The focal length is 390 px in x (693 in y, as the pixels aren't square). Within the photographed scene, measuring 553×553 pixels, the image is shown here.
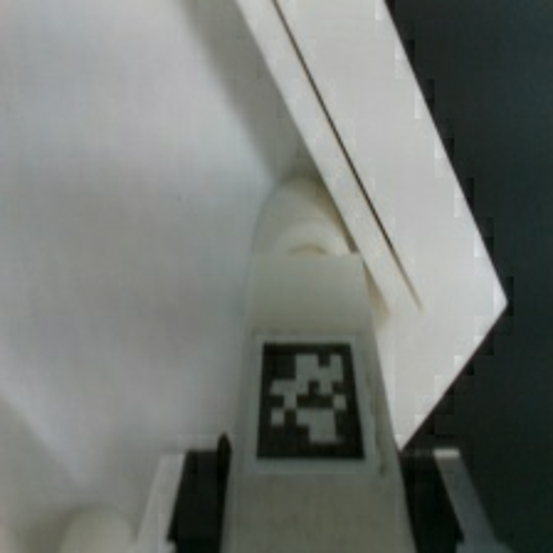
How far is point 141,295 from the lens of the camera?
142 mm

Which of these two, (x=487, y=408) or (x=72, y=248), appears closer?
(x=72, y=248)

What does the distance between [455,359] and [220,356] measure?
0.272 feet

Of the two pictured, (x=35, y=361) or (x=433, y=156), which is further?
(x=35, y=361)

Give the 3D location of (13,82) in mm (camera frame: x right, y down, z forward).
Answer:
(-84, -33, 122)

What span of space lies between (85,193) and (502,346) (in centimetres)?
16.3

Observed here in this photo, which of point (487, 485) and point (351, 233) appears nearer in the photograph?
point (351, 233)

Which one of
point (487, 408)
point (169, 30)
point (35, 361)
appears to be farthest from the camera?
point (487, 408)

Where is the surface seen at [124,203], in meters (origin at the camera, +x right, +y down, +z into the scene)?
(-0.053, -0.013, 0.134)

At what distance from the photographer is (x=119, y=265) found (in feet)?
0.456

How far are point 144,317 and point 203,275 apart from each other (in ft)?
0.079

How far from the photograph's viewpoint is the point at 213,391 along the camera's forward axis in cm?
15.3

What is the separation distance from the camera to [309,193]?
124 mm

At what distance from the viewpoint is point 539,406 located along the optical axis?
0.170 meters

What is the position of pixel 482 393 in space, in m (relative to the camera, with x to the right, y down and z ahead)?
(0.086, 0.029, 0.166)

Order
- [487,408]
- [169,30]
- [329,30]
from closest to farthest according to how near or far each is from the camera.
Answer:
[329,30]
[169,30]
[487,408]

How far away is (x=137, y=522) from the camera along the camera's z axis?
165 millimetres

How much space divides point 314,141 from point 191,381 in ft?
0.251

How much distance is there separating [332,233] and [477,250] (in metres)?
0.044

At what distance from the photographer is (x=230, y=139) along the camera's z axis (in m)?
0.131

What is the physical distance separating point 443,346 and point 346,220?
0.135 ft

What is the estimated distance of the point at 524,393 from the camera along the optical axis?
0.168 m

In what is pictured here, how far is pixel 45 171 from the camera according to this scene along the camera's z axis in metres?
0.130
